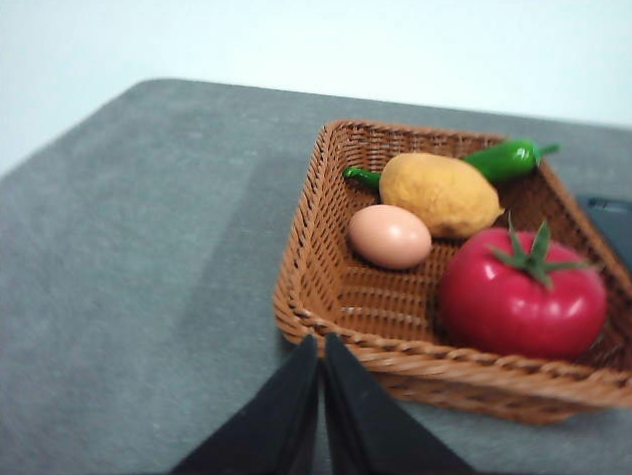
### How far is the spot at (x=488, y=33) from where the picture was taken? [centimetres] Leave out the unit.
64.8

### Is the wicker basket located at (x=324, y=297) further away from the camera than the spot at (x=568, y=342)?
yes

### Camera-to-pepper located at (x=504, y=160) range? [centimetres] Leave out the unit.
37.6

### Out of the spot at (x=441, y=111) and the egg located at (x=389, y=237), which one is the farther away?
spot at (x=441, y=111)

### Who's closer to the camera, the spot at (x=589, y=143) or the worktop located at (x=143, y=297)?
worktop located at (x=143, y=297)

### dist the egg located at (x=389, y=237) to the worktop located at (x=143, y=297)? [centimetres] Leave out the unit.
16.5

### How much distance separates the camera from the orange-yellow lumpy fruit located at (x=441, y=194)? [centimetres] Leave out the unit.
33.1

